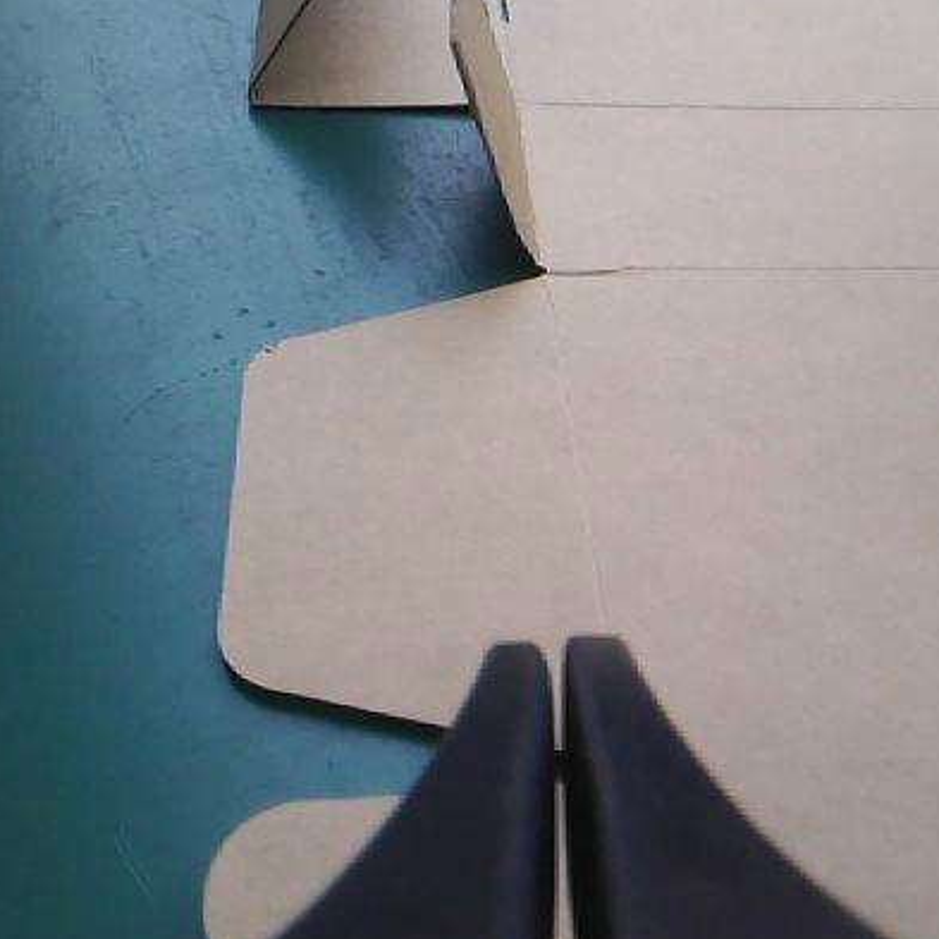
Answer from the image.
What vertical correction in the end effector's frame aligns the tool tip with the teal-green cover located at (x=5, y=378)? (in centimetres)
Down: 4.5 cm.
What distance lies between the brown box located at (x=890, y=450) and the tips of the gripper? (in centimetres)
Approximately 26.7 cm.
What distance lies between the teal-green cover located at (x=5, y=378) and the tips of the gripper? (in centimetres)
Approximately 29.6 cm.
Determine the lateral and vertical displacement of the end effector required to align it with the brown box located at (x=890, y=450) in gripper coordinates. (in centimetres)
Right: 10.7 cm, down: 6.7 cm.
